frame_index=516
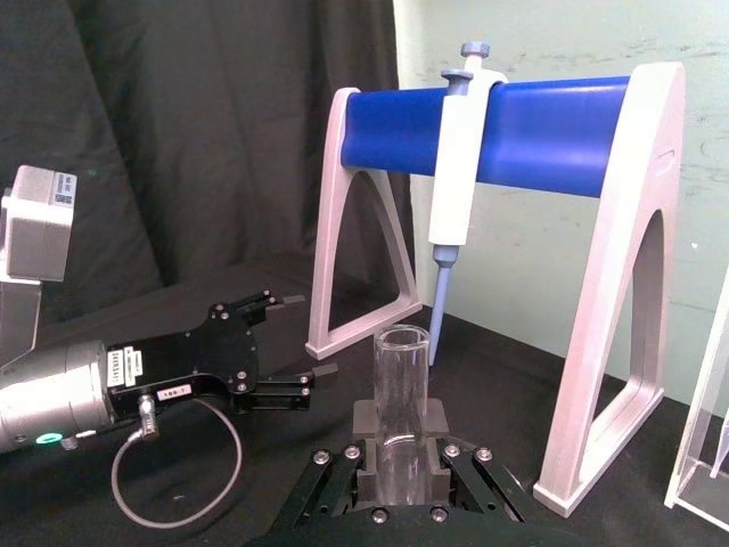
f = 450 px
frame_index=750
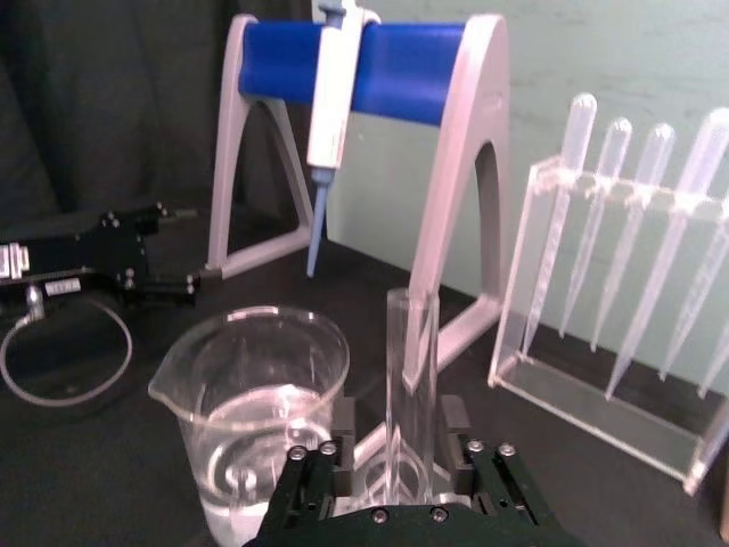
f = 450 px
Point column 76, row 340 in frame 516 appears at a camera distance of 57.7 cm.
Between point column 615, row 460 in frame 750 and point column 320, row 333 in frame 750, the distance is 23.2 cm.
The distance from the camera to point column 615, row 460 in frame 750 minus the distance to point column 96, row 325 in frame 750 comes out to -13.2 cm.
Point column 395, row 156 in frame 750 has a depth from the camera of 85.6 cm.
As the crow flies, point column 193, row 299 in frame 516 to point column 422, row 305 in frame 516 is 34.0 cm.
